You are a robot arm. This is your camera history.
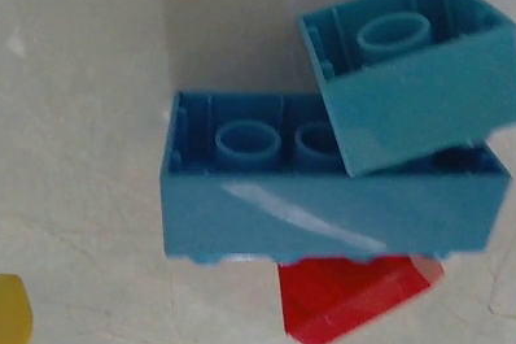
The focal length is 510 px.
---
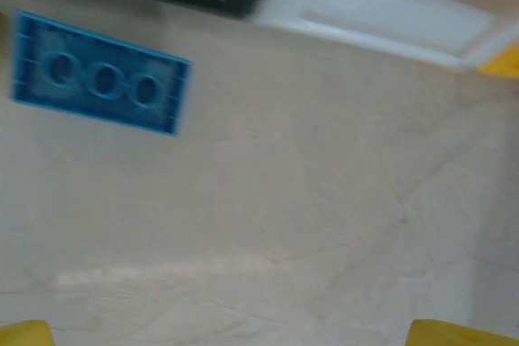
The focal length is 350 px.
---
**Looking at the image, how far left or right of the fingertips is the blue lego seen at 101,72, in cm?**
5.0 cm left

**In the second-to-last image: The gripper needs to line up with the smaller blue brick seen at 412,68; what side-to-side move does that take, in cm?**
2.1 cm right

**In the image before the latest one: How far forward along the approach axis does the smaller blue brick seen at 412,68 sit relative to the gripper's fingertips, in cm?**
approximately 0.6 cm

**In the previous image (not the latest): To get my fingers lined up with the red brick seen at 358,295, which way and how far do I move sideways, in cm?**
1.7 cm right

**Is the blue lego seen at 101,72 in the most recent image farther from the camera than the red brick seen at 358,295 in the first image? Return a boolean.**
true

